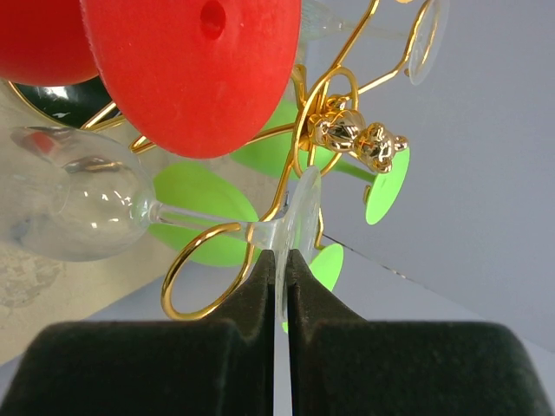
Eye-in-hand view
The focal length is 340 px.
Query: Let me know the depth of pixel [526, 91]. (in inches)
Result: 18.4 inches
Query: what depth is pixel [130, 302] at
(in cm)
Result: 54.9 centimeters
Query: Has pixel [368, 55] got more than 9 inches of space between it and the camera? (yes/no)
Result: Yes
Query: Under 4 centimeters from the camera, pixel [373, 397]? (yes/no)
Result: Yes
